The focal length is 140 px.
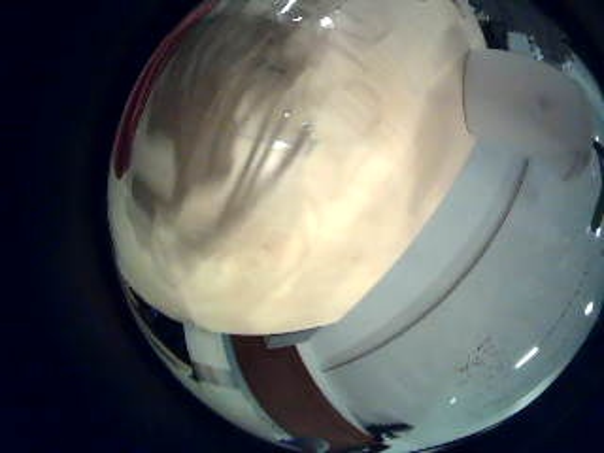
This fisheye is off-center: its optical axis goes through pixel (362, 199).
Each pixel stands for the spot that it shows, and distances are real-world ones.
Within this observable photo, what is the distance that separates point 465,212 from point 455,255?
0.205m

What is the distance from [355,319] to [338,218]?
0.967m

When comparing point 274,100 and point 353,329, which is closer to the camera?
point 274,100

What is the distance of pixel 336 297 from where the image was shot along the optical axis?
0.733ft

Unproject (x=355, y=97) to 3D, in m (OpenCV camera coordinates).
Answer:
(-0.004, -0.072, 0.087)

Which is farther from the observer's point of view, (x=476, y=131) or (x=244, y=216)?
(x=476, y=131)

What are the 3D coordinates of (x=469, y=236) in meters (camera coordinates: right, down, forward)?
(0.480, 0.168, 0.529)

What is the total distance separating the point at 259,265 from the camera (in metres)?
0.107

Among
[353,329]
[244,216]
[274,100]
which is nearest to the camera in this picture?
[274,100]

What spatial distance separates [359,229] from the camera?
160 mm

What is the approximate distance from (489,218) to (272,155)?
0.755m

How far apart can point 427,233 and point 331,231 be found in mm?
643

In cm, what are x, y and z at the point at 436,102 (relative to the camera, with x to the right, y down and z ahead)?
(8.6, -11.1, 13.0)

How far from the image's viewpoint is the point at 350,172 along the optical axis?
11.6 cm

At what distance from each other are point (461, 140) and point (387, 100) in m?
0.183

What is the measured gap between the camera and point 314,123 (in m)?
0.082

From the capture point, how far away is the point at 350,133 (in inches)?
3.91

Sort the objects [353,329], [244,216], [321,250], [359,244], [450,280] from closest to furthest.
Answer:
1. [244,216]
2. [321,250]
3. [359,244]
4. [450,280]
5. [353,329]

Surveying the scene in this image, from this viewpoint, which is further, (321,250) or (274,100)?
(321,250)

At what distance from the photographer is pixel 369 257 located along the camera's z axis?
8.17 inches

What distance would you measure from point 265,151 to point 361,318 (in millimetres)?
1006

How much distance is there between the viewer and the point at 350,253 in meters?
0.175

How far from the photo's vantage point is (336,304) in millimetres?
244
